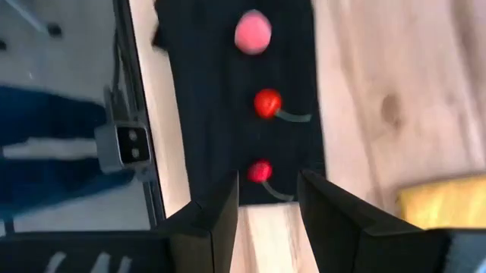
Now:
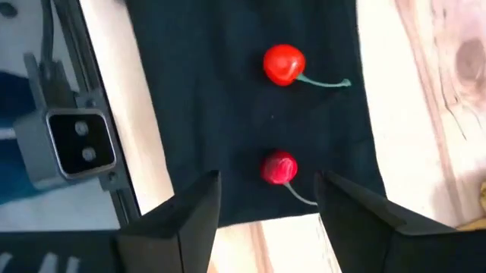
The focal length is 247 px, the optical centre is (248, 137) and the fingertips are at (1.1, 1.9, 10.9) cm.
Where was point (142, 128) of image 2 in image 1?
[170, 140]
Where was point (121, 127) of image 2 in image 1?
[156, 139]
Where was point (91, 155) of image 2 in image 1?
[136, 153]
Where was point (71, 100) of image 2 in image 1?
[126, 116]
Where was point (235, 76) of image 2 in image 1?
[235, 109]
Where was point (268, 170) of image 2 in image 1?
[252, 172]
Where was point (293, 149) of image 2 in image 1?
[271, 158]
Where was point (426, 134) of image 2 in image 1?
[361, 155]
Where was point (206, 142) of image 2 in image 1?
[213, 152]
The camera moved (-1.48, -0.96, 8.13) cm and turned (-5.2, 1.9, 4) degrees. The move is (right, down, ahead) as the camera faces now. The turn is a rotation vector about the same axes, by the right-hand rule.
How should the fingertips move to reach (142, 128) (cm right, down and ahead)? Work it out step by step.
Same point in image 1: (170, 140)
Lens distortion: small
With the camera's turn undone = (170, 140) rotated by (5.2, -1.9, -4) degrees = (160, 123)
Shift in x = 160 − 142 = 18 px
Pixels from centre = 160 − 248 = -88 px
Depth = (focal length × move right − pixels from centre × move ahead) / shift = (247 × (-1.48) − (-88) × 8.13) / 18 = (-365.56 − (-715.44)) / 18 = 349.88 / 18 = 19.4 cm
Right of the camera = (x − centre x) × depth / focal length = (142 − 248) × 19.4 / 247 = -8.3 cm
Down from the camera = (y − centre y) × depth / focal length = (128 − 137) × 19.4 / 247 = -0.7 cm
From the fingertips = (right, down, depth) − fingertips = (-8.3, -0.7, 19.4) − (1.1, 1.9, 10.9) = (-9.4, -2.6, 8.5) cm
Is that point where the fingertips would close? no
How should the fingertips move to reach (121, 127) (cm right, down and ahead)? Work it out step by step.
Same point in image 1: (156, 139)
Lens distortion: small
With the camera's turn undone = (156, 139) rotated by (5.2, -1.9, -4) degrees = (146, 123)
Shift in x = 146 − 121 = 25 px
Pixels from centre = 146 − 248 = -102 px
Depth = (focal length × move right − pixels from centre × move ahead) / shift = (247 × (-1.48) − (-102) × 8.13) / 25 = (-365.56 − (-829.26)) / 25 = 463.7 / 25 = 18.5 cm
Right of the camera = (x − centre x) × depth / focal length = (121 − 248) × 18.5 / 247 = -9.5 cm
Down from the camera = (y − centre y) × depth / focal length = (127 − 137) × 18.5 / 247 = -0.7 cm
From the fingertips = (right, down, depth) − fingertips = (-9.5, -0.7, 18.5) − (1.1, 1.9, 10.9) = (-10.6, -2.6, 7.6) cm
Is that point where the fingertips would close? no
